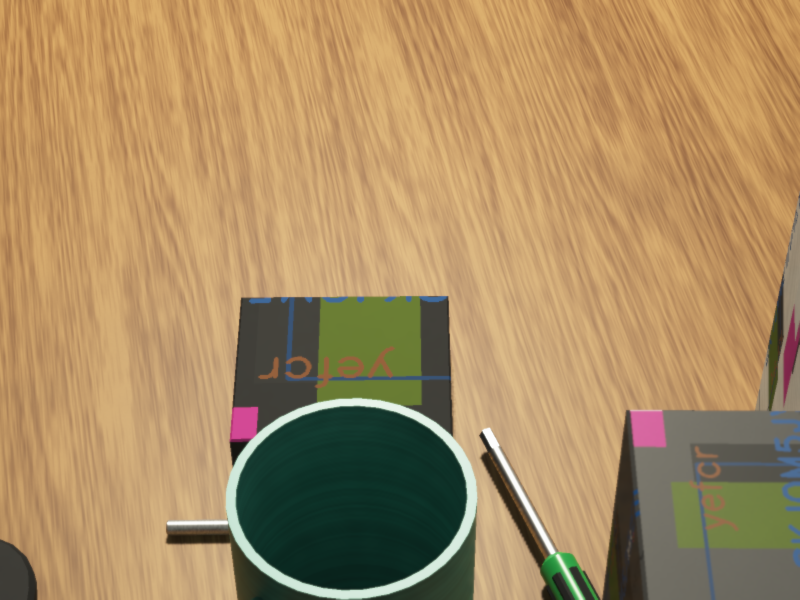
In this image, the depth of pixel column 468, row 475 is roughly 22 inches.
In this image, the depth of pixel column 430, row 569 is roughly 21 inches.
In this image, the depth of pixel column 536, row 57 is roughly 35 inches.
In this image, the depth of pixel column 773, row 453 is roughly 14 inches.
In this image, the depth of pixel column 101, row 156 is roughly 33 inches.
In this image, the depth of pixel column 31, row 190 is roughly 32 inches.
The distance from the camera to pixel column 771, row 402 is 25 inches.
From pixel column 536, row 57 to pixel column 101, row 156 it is 8 inches.
